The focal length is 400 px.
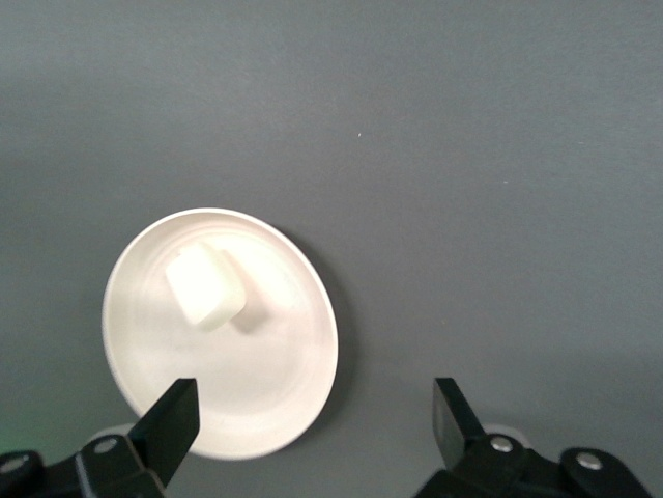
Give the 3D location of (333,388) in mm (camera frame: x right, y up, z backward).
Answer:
(-1, -110, -321)

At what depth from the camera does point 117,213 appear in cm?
34.3

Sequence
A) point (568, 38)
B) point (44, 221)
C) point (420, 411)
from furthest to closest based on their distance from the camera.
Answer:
point (44, 221)
point (420, 411)
point (568, 38)

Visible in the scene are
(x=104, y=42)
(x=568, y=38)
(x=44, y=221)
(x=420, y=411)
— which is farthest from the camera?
(x=44, y=221)

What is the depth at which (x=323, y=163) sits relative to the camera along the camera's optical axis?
0.30m

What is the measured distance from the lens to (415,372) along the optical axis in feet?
1.00

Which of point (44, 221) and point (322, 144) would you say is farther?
point (44, 221)

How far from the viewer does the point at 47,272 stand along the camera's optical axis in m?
0.36

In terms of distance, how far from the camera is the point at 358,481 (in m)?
0.32

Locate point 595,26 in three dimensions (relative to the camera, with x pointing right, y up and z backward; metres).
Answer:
(0.170, 0.146, -0.259)

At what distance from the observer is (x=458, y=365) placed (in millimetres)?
299

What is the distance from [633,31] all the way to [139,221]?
38.6 centimetres

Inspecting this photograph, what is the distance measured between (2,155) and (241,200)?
9.26 inches

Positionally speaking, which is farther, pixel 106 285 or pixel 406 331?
pixel 106 285

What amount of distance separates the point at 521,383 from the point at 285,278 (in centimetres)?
19.2

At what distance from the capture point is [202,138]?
32.1cm

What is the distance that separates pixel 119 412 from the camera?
0.36m

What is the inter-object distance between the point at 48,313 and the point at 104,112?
192 mm

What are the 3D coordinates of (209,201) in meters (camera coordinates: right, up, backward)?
(-0.101, 0.040, -0.326)

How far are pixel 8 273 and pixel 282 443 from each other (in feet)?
0.99

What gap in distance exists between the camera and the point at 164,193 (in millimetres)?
333

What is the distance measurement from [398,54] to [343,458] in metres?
0.31
